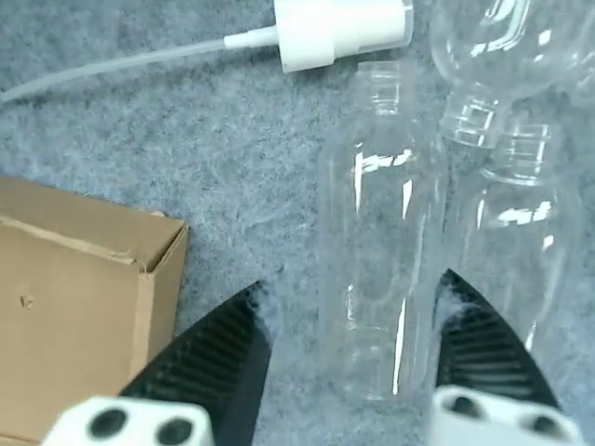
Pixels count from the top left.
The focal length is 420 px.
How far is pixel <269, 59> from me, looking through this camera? 146 mm
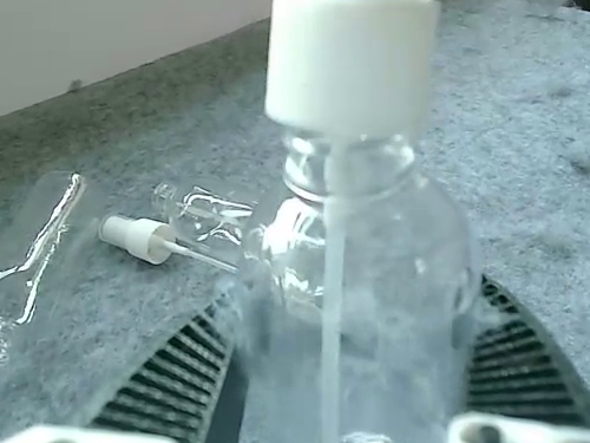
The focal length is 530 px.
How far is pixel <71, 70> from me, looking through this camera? 458 mm
